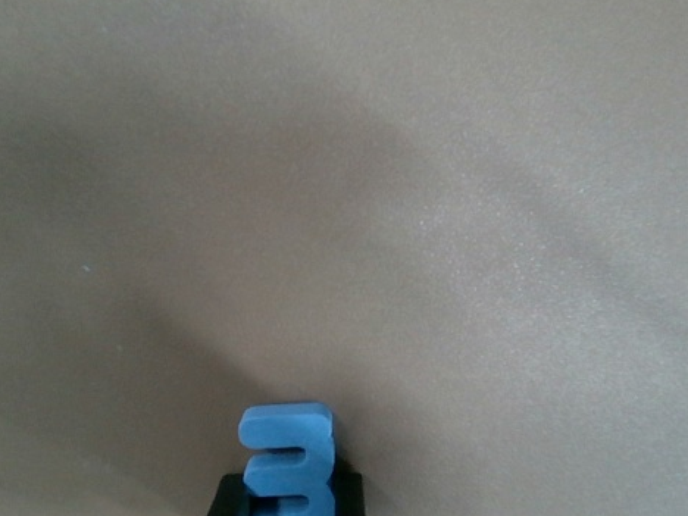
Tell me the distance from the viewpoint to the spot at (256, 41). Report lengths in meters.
0.137 meters.

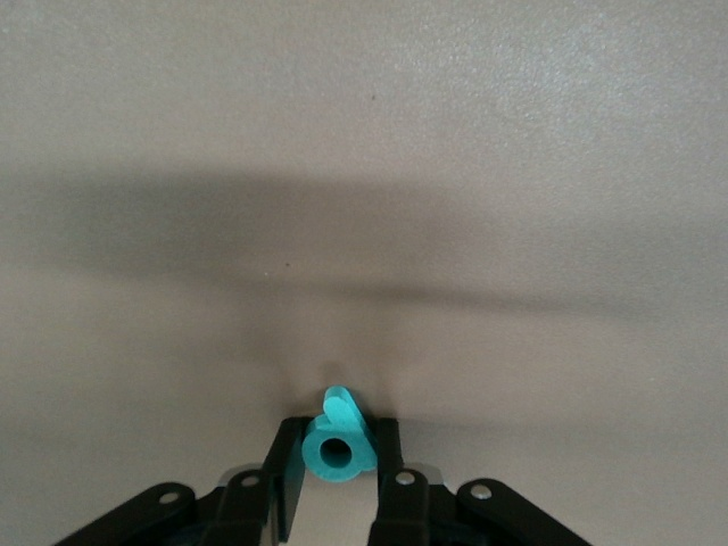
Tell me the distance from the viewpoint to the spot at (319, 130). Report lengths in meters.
0.127 meters.

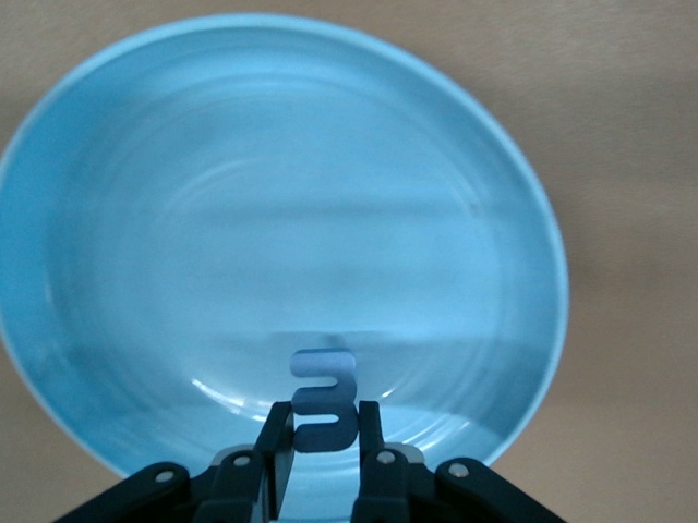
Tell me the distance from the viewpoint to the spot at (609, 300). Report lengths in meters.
0.163 meters.

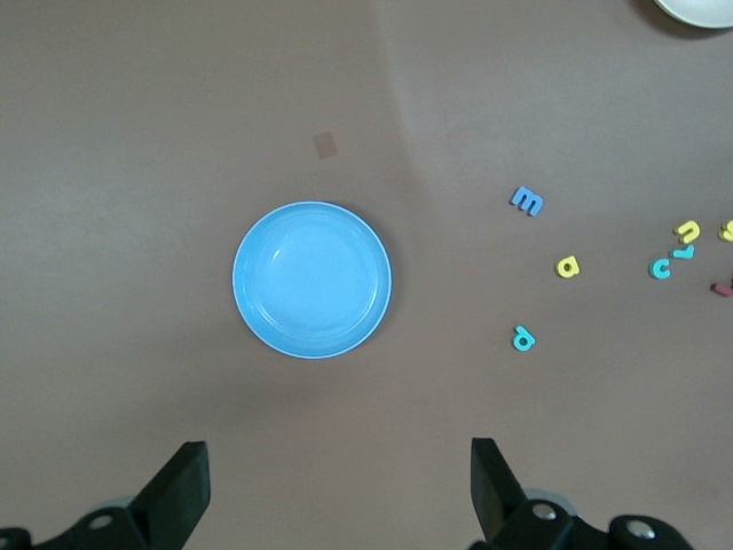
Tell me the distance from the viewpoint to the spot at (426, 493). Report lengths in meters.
0.619 meters.

